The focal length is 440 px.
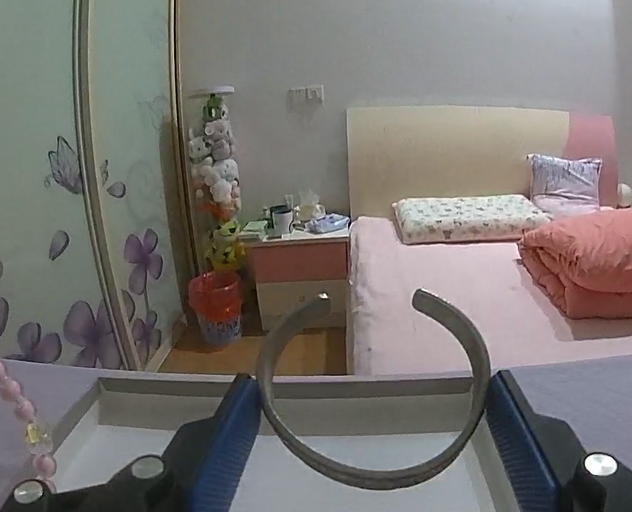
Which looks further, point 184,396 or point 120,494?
point 184,396

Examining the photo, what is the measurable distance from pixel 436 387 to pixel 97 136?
1522 millimetres

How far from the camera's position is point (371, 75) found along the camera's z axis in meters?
2.059

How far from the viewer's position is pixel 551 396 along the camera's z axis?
32.3cm

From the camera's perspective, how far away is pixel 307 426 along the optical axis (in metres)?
0.323

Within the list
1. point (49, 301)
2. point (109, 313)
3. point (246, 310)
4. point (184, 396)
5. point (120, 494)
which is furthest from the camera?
point (246, 310)

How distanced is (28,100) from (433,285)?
1.417 m

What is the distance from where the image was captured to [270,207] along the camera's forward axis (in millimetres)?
2285

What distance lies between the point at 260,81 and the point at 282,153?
1.305ft

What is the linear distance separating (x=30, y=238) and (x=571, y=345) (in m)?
1.527

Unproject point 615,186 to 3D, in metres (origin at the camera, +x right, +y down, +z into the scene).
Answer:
(1.617, -0.404, 1.967)

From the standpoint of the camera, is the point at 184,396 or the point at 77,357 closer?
the point at 184,396

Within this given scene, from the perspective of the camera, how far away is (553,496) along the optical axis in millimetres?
62

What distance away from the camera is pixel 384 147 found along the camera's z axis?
6.869 ft

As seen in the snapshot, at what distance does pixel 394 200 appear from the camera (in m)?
2.146

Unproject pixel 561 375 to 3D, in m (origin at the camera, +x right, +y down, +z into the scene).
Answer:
(0.226, 0.112, 0.351)

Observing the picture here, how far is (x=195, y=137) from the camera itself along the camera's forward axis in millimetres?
2026

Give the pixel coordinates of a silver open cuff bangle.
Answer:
(377, 468)
